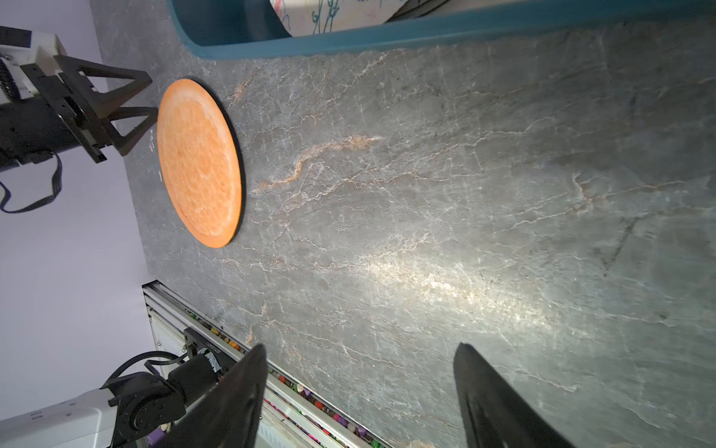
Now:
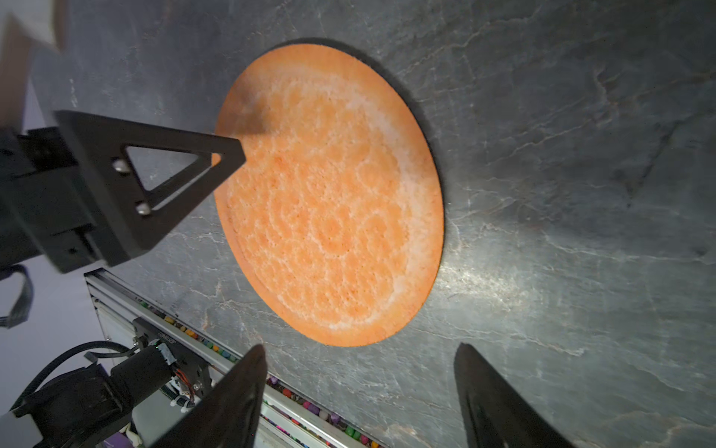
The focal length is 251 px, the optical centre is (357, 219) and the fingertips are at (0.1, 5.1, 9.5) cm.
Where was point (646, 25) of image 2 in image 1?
[609, 148]
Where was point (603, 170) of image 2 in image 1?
[583, 247]
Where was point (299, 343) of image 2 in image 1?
[333, 362]
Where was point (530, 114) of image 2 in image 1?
[526, 200]
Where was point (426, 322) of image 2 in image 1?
[444, 353]
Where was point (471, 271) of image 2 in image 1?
[481, 315]
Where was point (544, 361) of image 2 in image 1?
[544, 393]
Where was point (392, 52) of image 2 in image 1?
[417, 142]
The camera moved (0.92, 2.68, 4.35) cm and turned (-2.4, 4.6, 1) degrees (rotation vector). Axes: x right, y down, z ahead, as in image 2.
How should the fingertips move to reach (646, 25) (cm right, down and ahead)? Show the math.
Same point in image 1: (609, 148)
Lens distortion: small
Without the rotation = (609, 148) rotated by (2.4, -4.6, -1) degrees = (573, 138)
Parallax in y = 138 - 25 = 113 px
Pixels from centre = 138 - 219 = -81 px
Depth = (focal length * move down - pixels from centre * move ahead) / parallax = (251 * 2.68 - (-81) * 4.35) / 113 = (672.68 - (-352.35)) / 113 = 1025.03 / 113 = 9.1 cm
Right of the camera: about 10.6 cm
Down from the camera: about -6.6 cm
From the fingertips = (right, down, depth) - fingertips = (10.6, -6.6, 9.1) - (0.1, 5.1, 9.5) = (10.5, -11.7, -0.4) cm
Between the fingers? no
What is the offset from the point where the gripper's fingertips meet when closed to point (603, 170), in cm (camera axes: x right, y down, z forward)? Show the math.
Same point in image 1: (583, 247)
Lens distortion: small, but non-square pixels can throw off triangulation
Estimated depth: about 11.3 cm
Right of the camera = (x - centre x) * depth / focal length = (603 - 357) * 11.3 / 251 = 11.1 cm
Down from the camera = (y - centre y) * depth / focal length = (170 - 219) * 11.3 / 251 = -2.2 cm
From the fingertips = (right, down, depth) - fingertips = (11.1, -2.2, 11.3) - (0.1, 5.1, 9.5) = (11.0, -7.3, 1.8) cm
Between the fingers? no
